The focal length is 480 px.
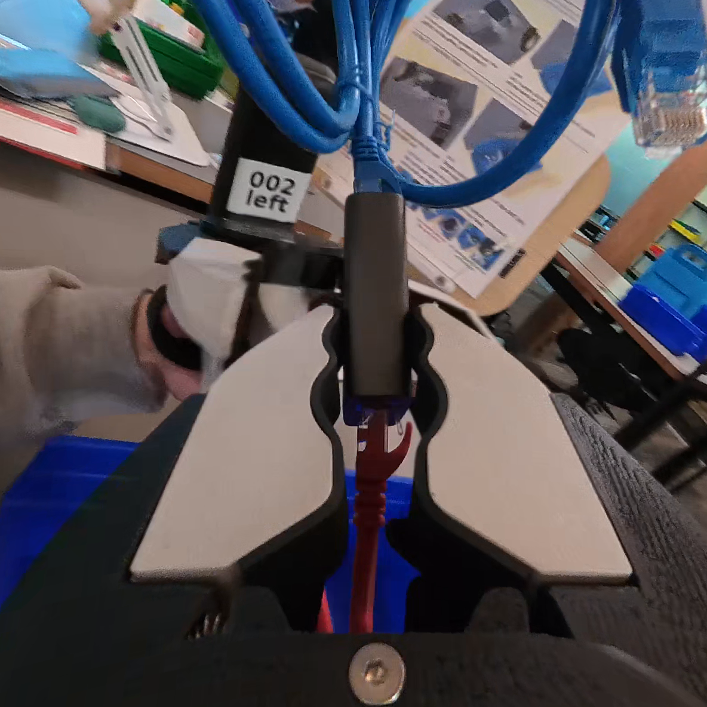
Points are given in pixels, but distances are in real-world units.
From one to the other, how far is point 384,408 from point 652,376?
6.430ft

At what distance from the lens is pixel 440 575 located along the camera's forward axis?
0.247 ft

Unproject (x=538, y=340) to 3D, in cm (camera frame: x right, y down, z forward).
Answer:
(122.9, -8.7, 305.8)

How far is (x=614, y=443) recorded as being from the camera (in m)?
0.081

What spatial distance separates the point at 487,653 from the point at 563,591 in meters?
0.016

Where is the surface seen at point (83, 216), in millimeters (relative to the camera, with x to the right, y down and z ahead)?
(-312, -161, 582)

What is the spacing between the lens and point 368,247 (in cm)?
12.7

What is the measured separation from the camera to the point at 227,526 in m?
0.071

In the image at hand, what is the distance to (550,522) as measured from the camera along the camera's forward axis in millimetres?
69

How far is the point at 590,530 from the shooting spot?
0.067 metres

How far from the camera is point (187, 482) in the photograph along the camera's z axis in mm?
78

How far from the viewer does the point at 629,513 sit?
0.069 metres

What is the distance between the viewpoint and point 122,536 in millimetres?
71

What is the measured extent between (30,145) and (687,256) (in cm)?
218.4

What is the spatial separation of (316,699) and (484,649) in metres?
0.018

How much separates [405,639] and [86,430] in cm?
38.9

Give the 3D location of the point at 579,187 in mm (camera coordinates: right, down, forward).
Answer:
(256, -185, 517)
